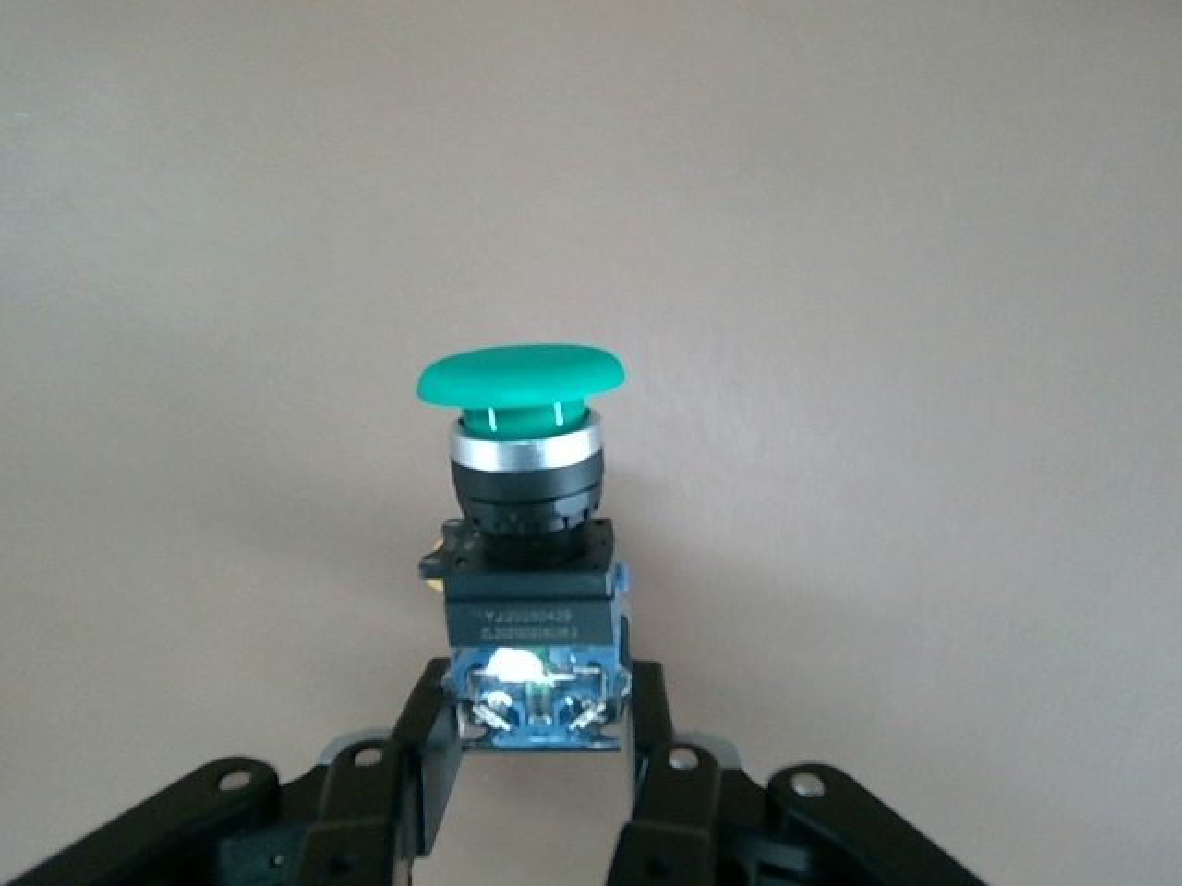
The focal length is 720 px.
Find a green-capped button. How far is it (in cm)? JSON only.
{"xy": [523, 392], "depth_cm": 12.0}
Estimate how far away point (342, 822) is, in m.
0.098
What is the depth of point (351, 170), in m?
0.303
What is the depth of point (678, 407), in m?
0.289
